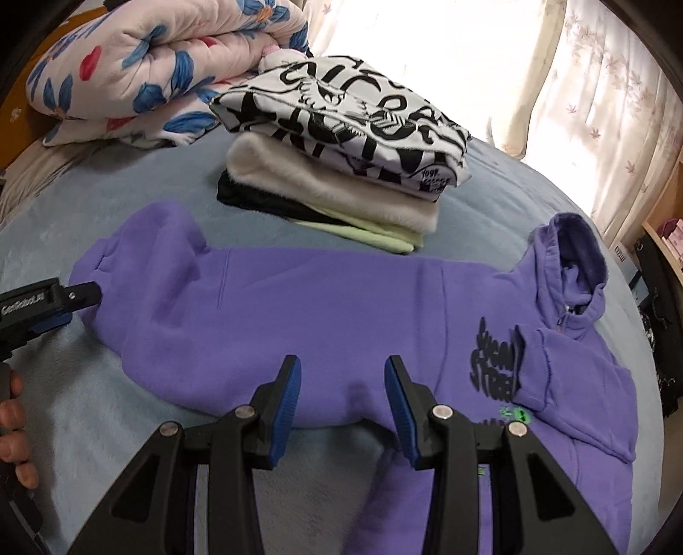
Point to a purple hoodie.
[325, 308]
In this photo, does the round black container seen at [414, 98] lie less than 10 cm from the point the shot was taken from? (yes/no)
Not found.
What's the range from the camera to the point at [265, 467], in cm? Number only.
6.4
